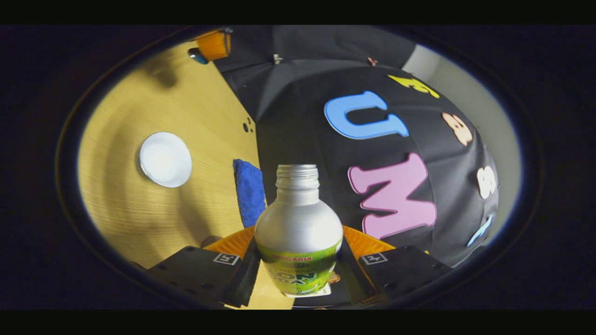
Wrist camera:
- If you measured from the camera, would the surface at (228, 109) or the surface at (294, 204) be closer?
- The surface at (294, 204).
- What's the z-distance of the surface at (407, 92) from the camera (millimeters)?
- Around 439 millimeters.
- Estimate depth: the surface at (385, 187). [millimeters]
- Around 446 millimeters.
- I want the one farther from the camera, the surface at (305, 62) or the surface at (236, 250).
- The surface at (305, 62).
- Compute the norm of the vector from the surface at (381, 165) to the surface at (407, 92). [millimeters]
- Around 437 millimeters.
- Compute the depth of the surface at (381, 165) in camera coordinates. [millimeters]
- Around 465 millimeters.
